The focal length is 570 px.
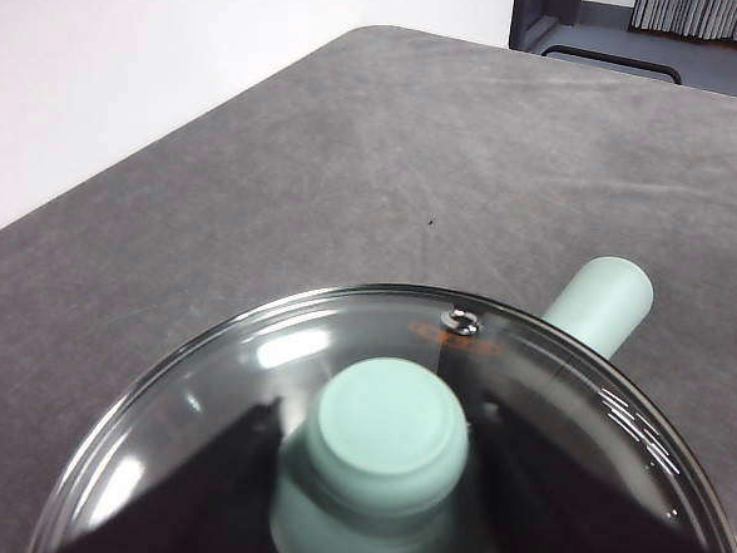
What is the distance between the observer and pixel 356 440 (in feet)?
0.334

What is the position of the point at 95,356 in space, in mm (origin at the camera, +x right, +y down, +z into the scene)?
(-168, 50, 357)

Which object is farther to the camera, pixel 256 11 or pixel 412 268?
pixel 256 11

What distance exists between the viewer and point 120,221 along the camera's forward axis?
0.458m

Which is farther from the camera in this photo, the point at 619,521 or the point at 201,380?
the point at 201,380

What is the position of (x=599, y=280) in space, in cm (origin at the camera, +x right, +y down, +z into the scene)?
(9.4, 0.2, 22.9)

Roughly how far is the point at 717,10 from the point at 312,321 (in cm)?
321.6

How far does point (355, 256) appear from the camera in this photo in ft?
1.398

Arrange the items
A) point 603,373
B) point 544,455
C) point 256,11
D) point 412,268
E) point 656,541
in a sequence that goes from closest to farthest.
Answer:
point 656,541 → point 544,455 → point 603,373 → point 412,268 → point 256,11

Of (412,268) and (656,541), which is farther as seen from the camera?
(412,268)

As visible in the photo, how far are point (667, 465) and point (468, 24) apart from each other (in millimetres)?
1094

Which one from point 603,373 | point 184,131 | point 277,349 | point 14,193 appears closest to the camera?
point 603,373

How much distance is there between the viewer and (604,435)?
15.7cm

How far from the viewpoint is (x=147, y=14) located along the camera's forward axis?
50.1 cm

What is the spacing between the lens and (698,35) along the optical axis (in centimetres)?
276.0

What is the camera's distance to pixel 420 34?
756 mm

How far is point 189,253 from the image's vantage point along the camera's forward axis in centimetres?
42.8

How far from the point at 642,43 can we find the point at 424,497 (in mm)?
3261

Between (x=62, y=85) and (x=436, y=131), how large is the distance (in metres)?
0.330

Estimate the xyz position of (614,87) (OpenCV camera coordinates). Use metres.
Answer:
(0.275, -0.212, 0.635)

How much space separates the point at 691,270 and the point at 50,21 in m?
0.510

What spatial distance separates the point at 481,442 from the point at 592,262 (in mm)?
159

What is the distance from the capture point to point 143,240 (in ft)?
1.449
